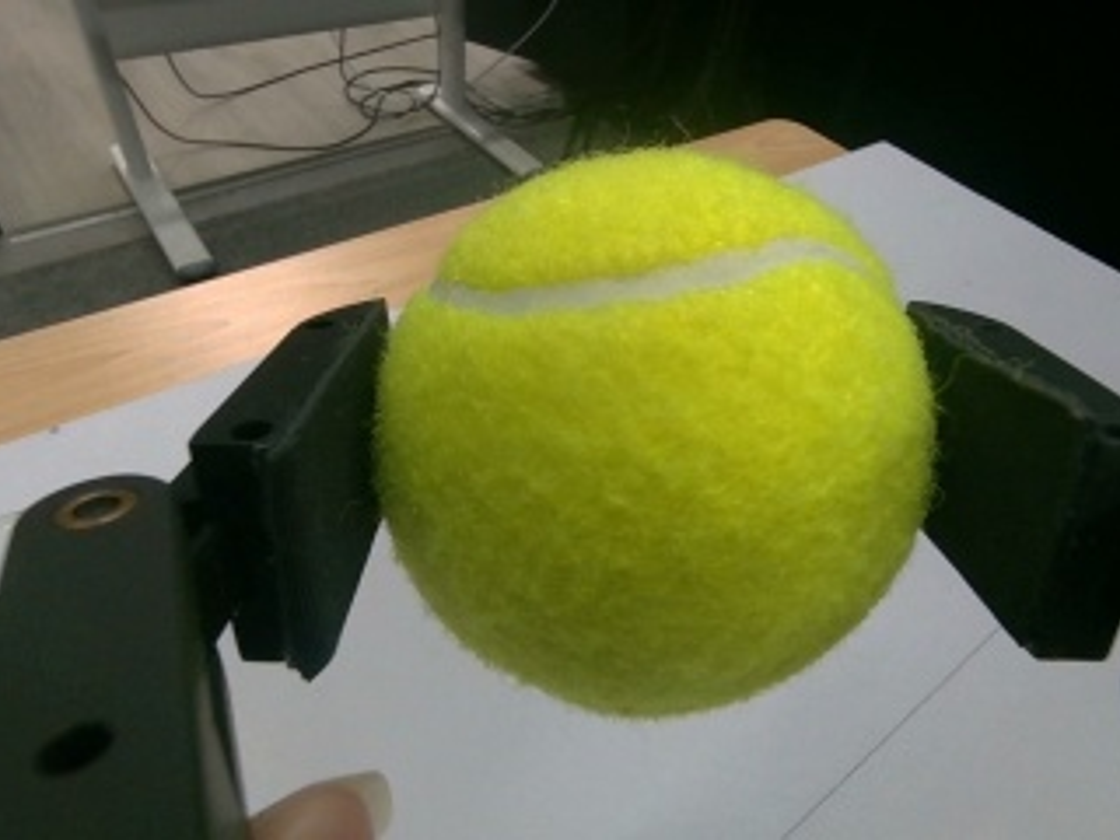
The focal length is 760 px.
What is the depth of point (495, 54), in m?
2.404
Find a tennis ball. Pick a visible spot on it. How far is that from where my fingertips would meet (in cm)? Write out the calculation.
Where the fingertips would meet: pixel (628, 387), depth ≈ 10.8 cm
Tennis ball: pixel (652, 442), depth ≈ 7.5 cm
Forward = object depth - fingertip depth = 7.5 - 10.8 = -3.3 cm
Right of the fingertips ≈ 0.1 cm
Down from the fingertips ≈ 0.7 cm
Total distance = sqrt(forward^2 + right^2 + down^2) = sqrt((-3.3)^2 + 0.1^2 + 0.7^2) = 3.4 cm
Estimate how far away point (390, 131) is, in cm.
202.8
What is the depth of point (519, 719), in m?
0.257
